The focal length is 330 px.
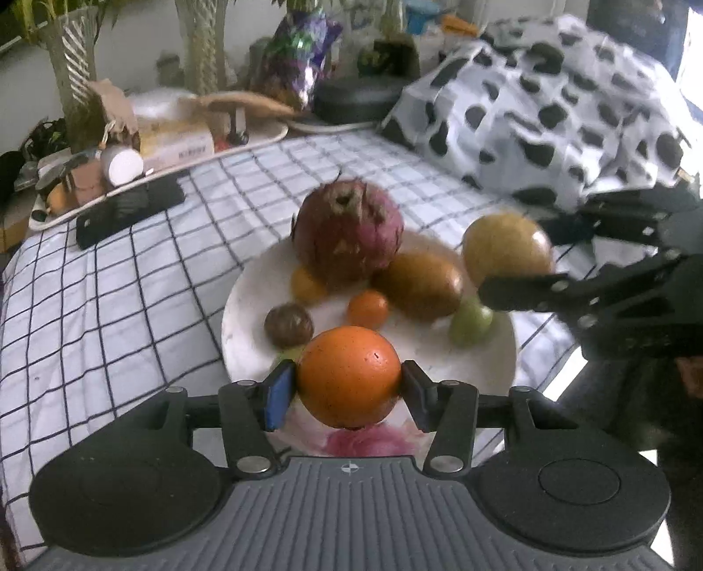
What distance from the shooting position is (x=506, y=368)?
7.65 inches

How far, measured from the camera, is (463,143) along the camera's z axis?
425 millimetres

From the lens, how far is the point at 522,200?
0.387m

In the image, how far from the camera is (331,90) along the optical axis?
0.463 meters

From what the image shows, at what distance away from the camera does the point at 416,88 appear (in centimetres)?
44.9

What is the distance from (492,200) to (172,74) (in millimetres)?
848

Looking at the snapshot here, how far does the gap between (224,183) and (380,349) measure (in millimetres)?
330

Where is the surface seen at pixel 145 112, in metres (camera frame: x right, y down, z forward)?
(-0.324, -0.287, 0.387)

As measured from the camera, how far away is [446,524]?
0.044 m

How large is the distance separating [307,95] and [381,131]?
13.8cm

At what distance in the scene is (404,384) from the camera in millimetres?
133

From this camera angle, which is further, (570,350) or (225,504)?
(570,350)

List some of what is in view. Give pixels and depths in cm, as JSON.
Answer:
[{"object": "large reddish-purple fruit", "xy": [349, 233], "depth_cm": 19.8}, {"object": "brown oval fruit", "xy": [420, 285], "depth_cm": 22.8}, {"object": "white plate", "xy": [246, 308], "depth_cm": 21.8}]

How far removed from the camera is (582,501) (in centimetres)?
4.0

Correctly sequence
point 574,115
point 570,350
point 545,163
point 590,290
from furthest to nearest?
point 574,115 > point 545,163 > point 570,350 > point 590,290

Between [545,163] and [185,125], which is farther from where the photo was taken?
[185,125]

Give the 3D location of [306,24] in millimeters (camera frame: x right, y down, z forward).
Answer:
(-72, -448, 406)

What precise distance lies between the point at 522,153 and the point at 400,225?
297mm
